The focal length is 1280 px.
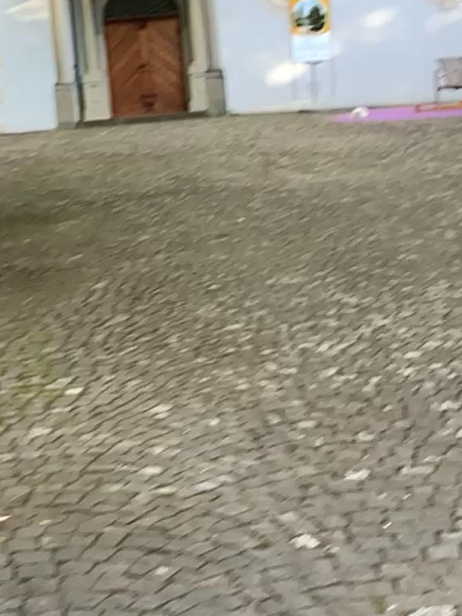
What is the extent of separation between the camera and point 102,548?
11.7 ft

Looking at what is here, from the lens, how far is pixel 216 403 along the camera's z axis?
4.94 meters

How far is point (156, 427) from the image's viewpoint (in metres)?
4.69

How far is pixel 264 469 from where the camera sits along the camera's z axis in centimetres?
411

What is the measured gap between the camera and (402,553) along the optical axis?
332 centimetres
